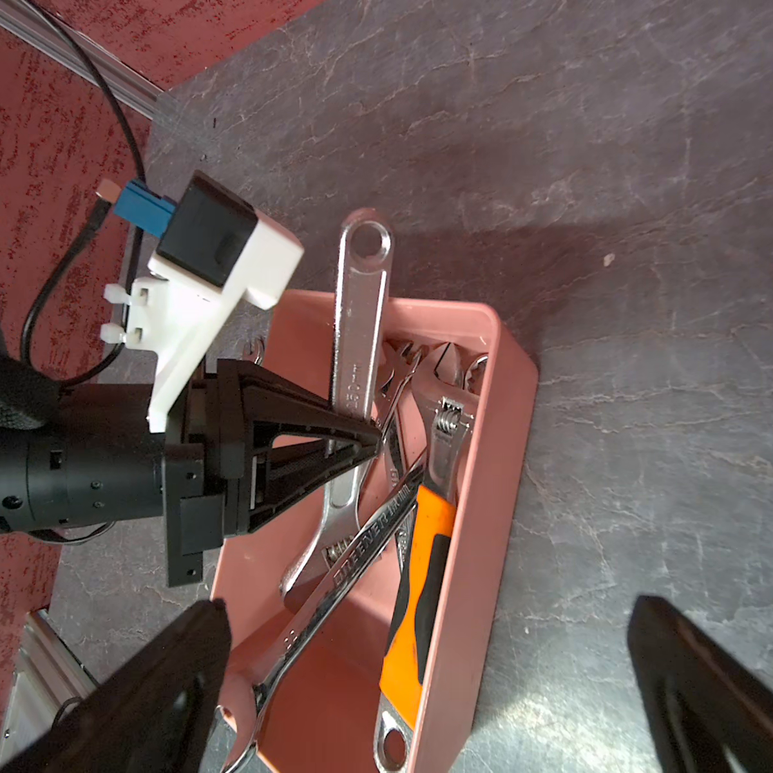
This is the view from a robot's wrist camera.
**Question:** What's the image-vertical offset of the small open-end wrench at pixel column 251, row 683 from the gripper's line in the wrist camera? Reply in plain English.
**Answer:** Offset is 6.2 inches down.

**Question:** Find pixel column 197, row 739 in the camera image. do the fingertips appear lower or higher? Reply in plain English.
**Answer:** The fingertips are higher in the camera image.

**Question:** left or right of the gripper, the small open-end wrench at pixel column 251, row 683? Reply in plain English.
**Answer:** My answer: left.

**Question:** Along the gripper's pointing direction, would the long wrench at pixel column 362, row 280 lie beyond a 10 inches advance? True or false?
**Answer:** False.

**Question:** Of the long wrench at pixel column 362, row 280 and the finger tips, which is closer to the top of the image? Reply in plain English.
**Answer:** The long wrench at pixel column 362, row 280 is closer to the top edge than the finger tips.

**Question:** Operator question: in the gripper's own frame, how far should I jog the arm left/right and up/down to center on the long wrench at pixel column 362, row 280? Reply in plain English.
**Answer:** It's 1.1 inches left and 1.4 inches up in the gripper's frame.

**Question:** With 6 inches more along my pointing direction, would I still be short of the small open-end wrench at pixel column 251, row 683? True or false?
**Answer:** False.

